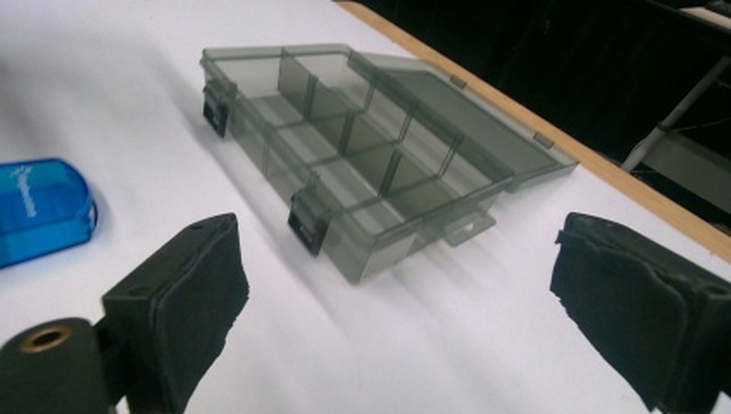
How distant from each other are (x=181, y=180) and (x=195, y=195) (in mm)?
16

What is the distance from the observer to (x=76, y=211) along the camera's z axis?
18.0 centimetres

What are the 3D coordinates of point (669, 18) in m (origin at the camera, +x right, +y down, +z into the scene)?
(0.689, -0.427, 0.842)

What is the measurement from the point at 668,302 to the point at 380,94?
0.929 feet

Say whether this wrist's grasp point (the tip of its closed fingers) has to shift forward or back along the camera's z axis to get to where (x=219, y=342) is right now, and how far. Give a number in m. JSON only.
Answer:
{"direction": "back", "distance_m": 0.033}

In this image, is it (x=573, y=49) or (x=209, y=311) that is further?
(x=573, y=49)

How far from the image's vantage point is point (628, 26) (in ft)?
5.363

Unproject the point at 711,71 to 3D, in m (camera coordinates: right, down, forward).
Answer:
(1.110, -0.434, 1.196)

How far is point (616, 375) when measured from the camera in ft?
0.668

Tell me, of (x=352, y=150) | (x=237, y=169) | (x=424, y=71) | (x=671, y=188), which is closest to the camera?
(x=237, y=169)

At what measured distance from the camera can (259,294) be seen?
0.612 ft

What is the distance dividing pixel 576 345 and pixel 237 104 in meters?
0.247

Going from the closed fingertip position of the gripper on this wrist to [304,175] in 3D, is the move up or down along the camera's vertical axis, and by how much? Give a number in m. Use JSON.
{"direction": "up", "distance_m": 0.023}

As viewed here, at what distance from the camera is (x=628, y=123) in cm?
179.0

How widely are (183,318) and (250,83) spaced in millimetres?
271

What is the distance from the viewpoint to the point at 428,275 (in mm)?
223

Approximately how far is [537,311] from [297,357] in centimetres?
14.4

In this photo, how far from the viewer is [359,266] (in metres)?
0.193

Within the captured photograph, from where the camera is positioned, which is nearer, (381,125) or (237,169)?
(237,169)

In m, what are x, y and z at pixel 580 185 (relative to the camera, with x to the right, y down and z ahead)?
(0.196, -0.020, 0.340)

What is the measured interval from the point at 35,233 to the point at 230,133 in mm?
133

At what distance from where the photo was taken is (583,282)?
8.3 cm

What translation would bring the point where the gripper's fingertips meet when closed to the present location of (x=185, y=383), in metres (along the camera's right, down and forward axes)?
(-0.040, 0.024, -0.048)

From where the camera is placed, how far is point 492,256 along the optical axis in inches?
9.75

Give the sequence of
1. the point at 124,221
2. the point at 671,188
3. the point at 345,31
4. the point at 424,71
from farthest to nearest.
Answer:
the point at 671,188 > the point at 345,31 > the point at 424,71 > the point at 124,221

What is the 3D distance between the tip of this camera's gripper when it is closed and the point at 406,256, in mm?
113

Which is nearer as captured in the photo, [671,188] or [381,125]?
[381,125]
